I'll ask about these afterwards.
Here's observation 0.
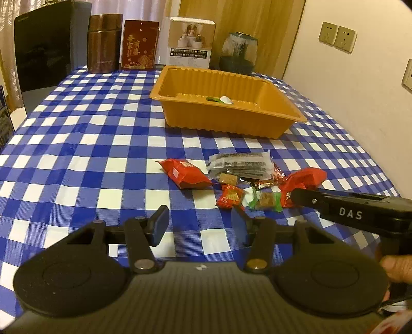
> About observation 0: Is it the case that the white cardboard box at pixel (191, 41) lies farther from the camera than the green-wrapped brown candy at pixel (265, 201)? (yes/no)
yes
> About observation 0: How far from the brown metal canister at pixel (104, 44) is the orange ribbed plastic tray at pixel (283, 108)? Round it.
52 centimetres
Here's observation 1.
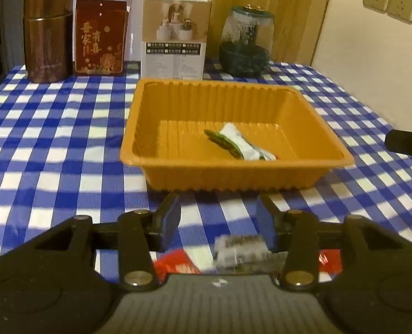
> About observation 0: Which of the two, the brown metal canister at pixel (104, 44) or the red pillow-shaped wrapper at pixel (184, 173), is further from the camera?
the brown metal canister
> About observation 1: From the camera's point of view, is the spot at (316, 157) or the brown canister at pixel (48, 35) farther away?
the brown canister at pixel (48, 35)
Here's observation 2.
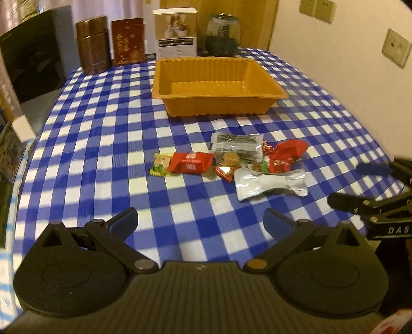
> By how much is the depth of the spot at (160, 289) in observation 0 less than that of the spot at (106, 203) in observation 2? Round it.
20 centimetres
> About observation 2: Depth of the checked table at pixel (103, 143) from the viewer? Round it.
32 centimetres
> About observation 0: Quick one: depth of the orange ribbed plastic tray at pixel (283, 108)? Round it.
37 centimetres
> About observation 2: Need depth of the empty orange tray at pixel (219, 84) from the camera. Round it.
49 centimetres
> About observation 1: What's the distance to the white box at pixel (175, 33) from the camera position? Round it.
49 centimetres
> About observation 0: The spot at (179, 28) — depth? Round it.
45 centimetres
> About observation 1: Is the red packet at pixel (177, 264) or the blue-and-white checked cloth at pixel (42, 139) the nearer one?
the red packet
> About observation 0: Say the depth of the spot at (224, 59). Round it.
59 centimetres
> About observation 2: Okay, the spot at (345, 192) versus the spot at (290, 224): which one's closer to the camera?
the spot at (290, 224)
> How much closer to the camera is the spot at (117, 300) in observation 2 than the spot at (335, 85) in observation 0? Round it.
47 centimetres
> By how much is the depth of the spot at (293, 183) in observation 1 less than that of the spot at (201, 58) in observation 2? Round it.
12 centimetres
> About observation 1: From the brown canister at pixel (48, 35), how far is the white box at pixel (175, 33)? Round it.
26 centimetres
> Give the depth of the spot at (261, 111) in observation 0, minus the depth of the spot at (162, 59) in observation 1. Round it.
-23 centimetres
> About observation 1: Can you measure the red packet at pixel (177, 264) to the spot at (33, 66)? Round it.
49 centimetres
